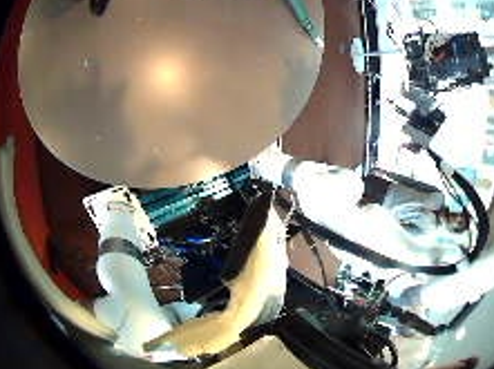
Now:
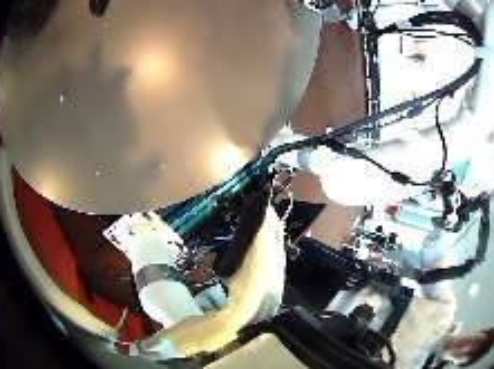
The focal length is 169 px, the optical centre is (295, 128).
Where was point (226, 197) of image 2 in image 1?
[206, 202]
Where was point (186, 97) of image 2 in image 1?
[190, 96]
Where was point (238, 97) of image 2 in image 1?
[235, 107]
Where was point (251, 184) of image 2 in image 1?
[232, 195]
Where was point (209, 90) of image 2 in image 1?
[210, 95]
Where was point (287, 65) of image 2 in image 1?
[284, 89]
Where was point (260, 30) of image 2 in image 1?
[265, 54]
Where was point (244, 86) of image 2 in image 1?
[242, 99]
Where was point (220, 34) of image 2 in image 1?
[229, 51]
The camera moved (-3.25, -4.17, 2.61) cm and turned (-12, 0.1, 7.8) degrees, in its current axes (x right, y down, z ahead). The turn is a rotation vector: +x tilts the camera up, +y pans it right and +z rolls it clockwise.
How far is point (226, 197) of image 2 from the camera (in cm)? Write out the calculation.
In image 1: (206, 202)
Lens distortion: too large to triangulate
Depth ≈ 41.6 cm
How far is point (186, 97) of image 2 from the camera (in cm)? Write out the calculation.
In image 1: (190, 96)
Lens distortion: too large to triangulate
Depth ≈ 25.4 cm
